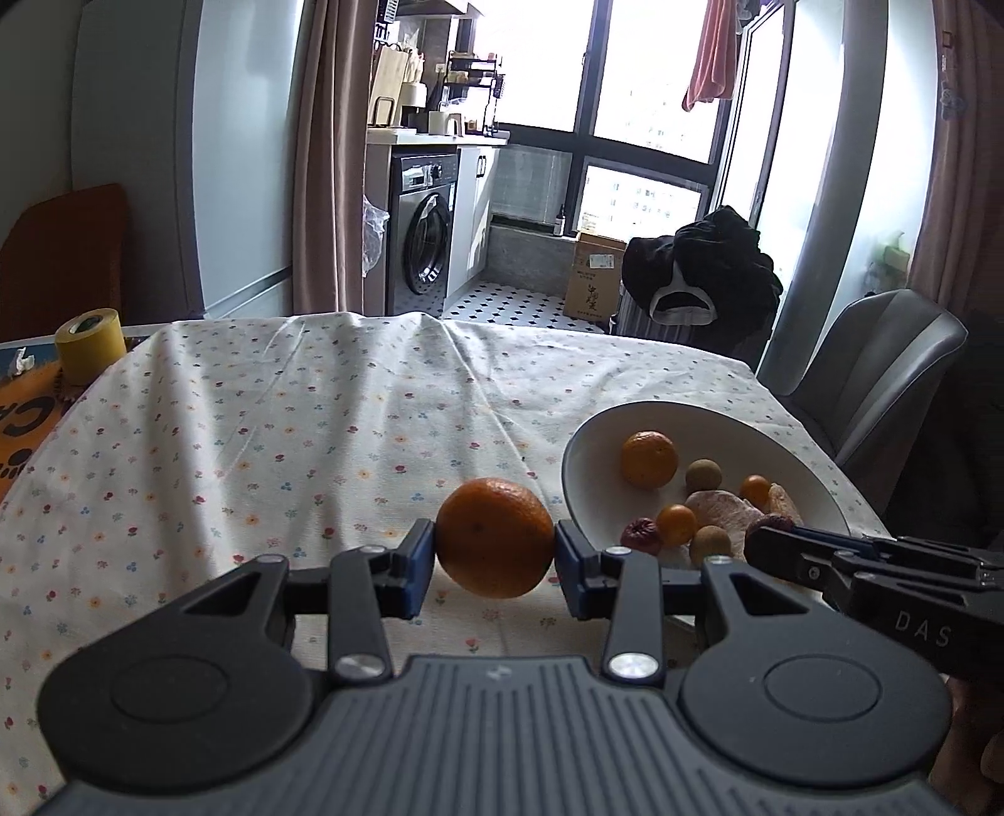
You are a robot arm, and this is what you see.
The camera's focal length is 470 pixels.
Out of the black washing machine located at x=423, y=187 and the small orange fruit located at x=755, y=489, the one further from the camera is the black washing machine.
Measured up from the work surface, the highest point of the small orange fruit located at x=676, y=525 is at 4 centimeters.
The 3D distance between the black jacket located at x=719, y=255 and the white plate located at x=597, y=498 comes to 103 centimeters.
